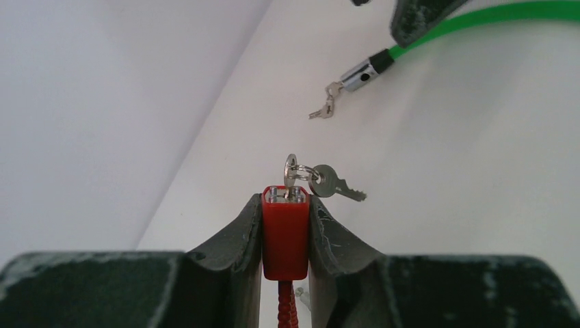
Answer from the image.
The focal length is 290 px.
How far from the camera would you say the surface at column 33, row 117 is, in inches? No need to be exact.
19 in

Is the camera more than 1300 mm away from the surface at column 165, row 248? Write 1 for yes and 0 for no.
0

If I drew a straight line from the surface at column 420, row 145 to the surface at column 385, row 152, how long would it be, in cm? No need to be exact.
3 cm

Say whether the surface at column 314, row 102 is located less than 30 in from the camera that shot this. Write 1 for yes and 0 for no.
1

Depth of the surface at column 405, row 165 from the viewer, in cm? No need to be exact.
26 cm

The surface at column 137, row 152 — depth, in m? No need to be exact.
0.59 m

